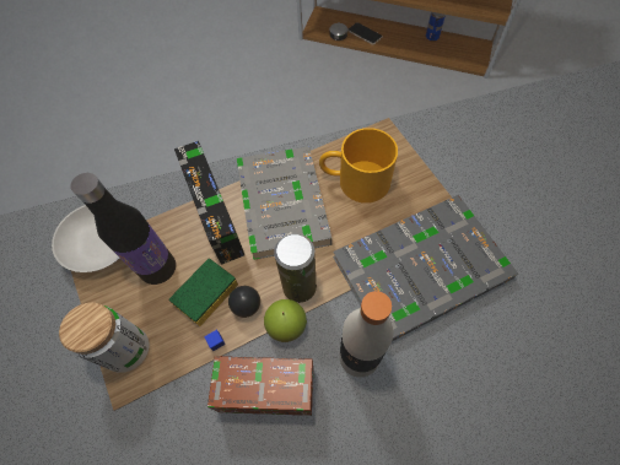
The sponge at (204, 292) and the jar at (103, 338) are 15.8 cm apart.
The book at (281, 200) and the box at (209, 203) are 12.5 cm apart.
The spot at (233, 401) and the spot at (68, 437) are 24.8 cm apart.
